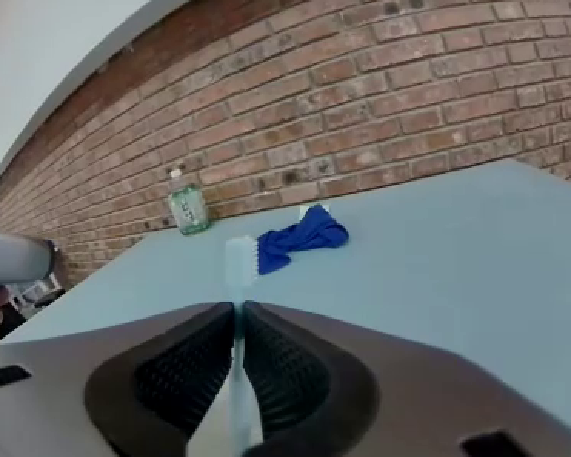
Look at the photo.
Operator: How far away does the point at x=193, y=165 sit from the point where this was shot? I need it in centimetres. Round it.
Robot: 71 centimetres.
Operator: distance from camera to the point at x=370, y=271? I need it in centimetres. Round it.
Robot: Its depth is about 36 centimetres.
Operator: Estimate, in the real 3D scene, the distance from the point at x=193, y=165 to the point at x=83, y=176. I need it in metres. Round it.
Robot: Looks like 0.66 metres.
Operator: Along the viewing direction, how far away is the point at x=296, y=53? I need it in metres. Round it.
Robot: Depth: 0.51 metres.
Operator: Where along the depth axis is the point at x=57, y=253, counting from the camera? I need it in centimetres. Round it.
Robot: Approximately 119 centimetres.
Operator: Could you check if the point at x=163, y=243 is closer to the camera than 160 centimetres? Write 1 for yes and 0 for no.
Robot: 1
